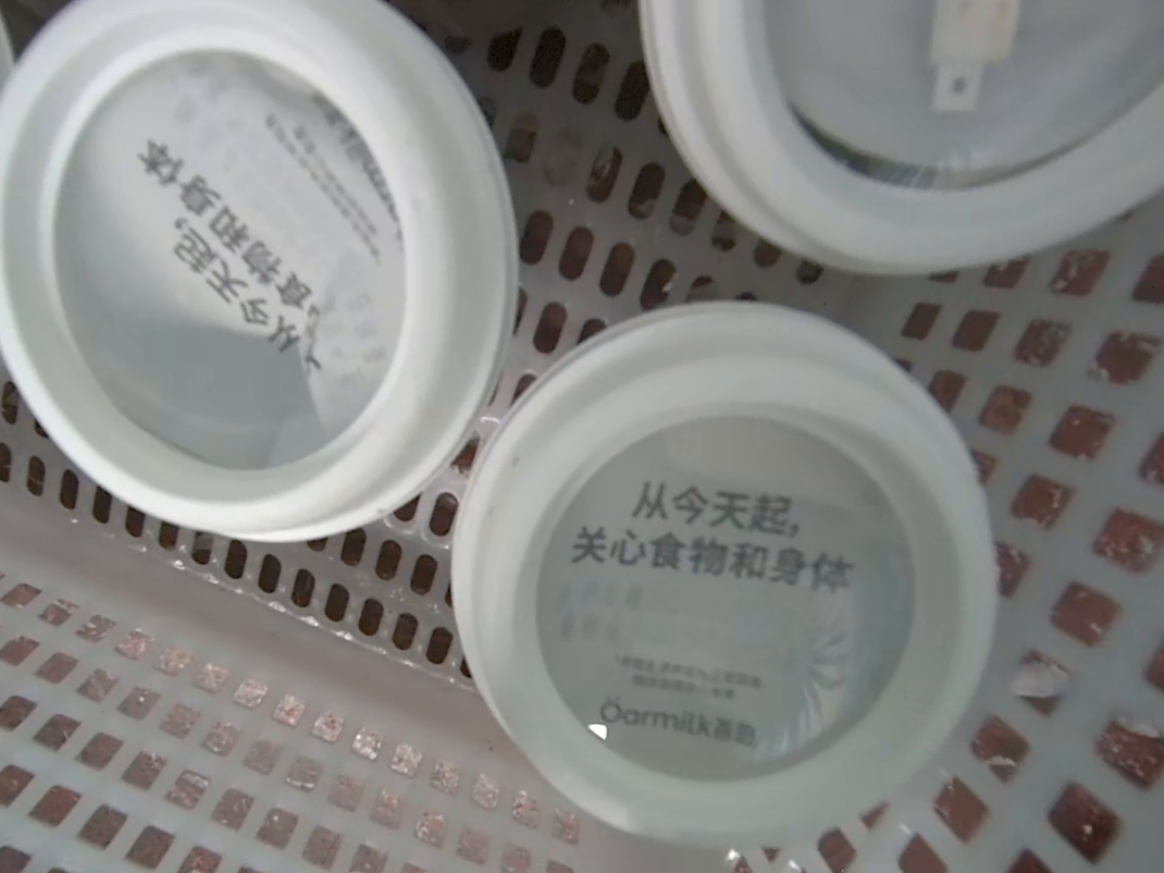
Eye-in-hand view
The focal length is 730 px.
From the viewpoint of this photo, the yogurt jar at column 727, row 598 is 10.6 cm away.
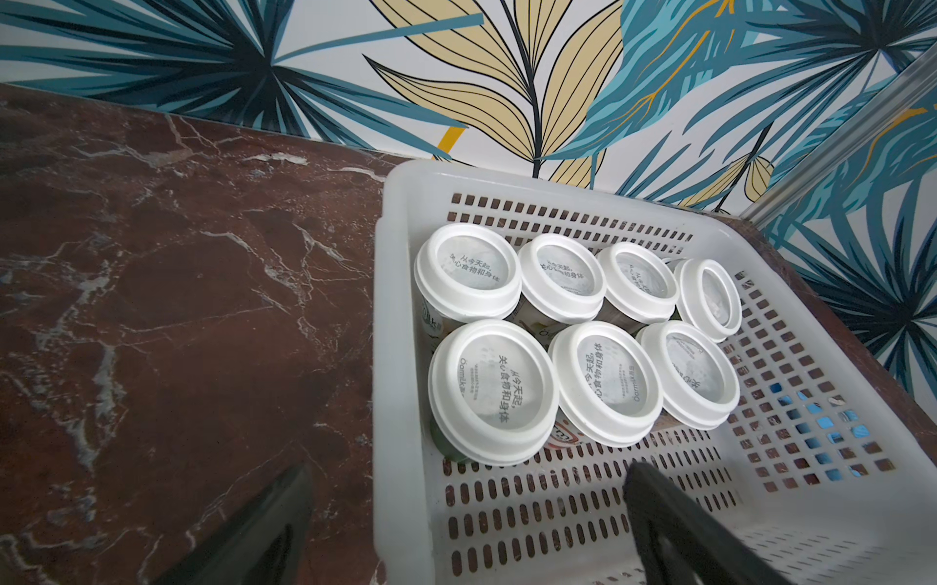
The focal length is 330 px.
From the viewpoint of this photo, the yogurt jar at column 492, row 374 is 18.1 cm away.
